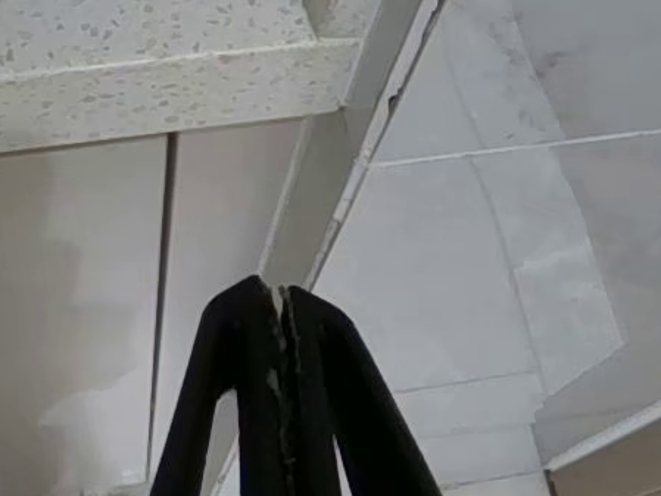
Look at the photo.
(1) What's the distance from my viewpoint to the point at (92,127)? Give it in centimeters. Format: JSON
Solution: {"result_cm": 29.7}
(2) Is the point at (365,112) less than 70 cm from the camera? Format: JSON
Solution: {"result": true}
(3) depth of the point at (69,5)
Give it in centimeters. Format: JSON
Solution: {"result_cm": 28.1}
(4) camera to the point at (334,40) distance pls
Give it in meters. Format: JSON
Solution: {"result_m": 0.295}
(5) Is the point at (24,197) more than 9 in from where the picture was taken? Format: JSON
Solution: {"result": true}
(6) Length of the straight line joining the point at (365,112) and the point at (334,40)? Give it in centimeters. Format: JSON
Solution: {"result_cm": 3.3}
